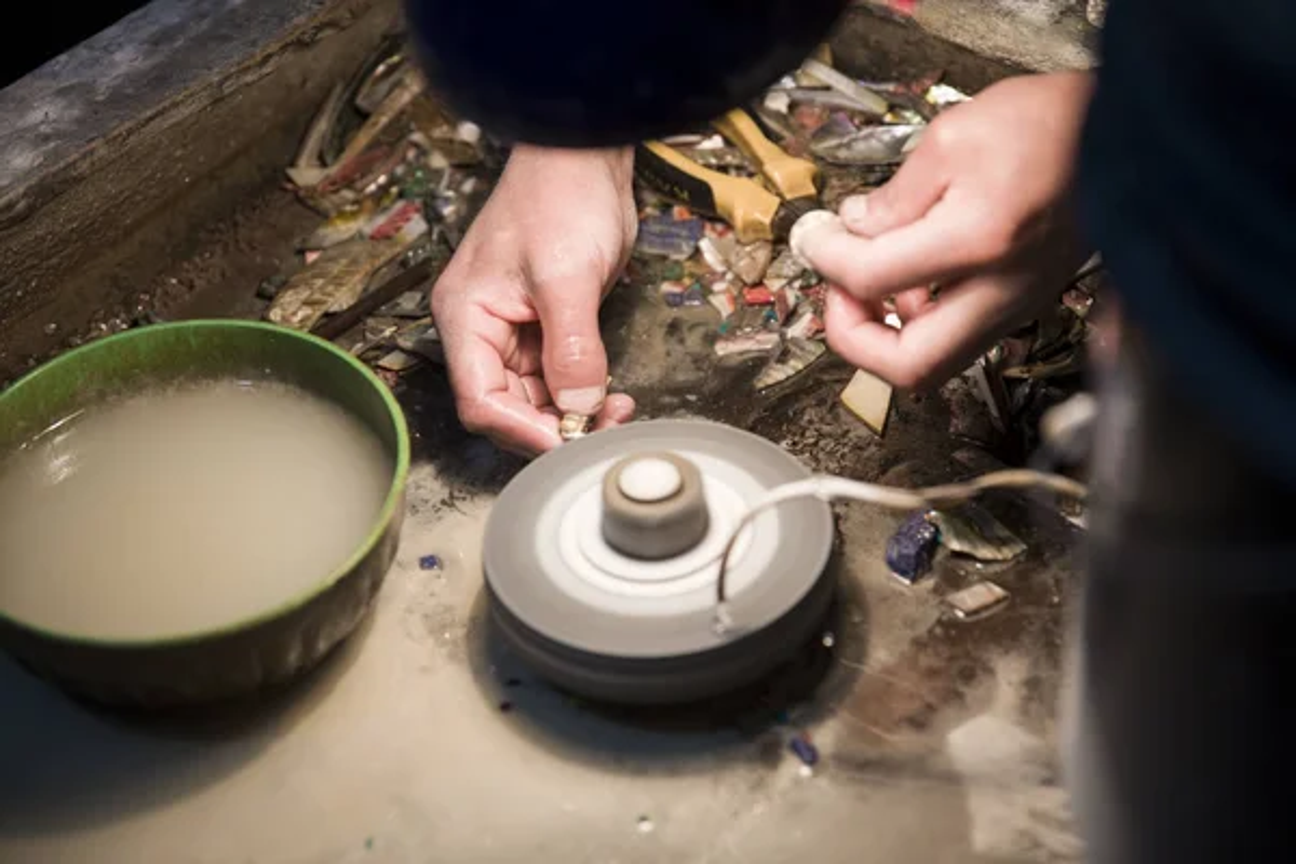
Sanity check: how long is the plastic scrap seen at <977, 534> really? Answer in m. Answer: Approximately 0.050m
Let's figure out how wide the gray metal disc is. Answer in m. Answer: Approximately 0.158m
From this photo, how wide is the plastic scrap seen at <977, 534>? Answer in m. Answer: Approximately 0.024m
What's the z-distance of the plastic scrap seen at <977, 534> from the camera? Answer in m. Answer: Approximately 1.018m
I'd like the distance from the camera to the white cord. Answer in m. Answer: Approximately 0.862m
